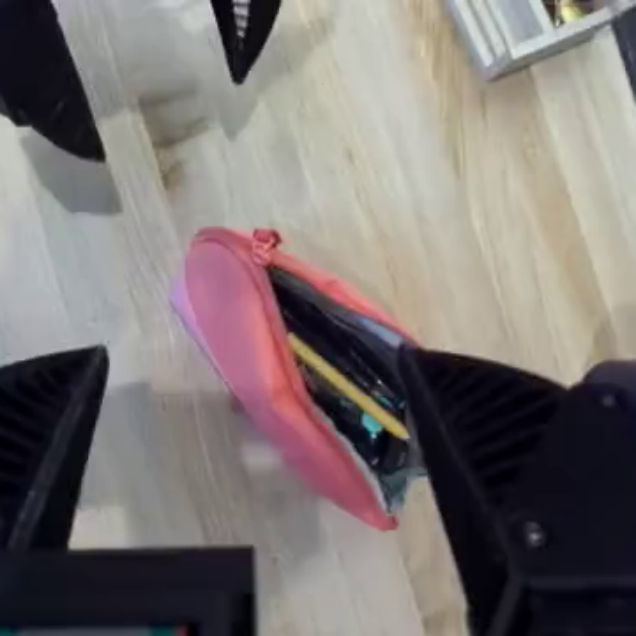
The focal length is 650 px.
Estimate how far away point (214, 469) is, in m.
0.466
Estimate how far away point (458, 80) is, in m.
0.523
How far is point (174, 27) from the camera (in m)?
0.489
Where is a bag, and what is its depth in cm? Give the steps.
Location: (348, 338)
Edge pixels: (255, 422), (372, 305)
Size in pixels = sqrt((372 - 255)**2 + (422 - 305)**2) = 165 px
Real size ~ 11.0 cm
Distance = focal length * real size / size in pixels = 650 * 11.0 / 165 = 43.3 cm
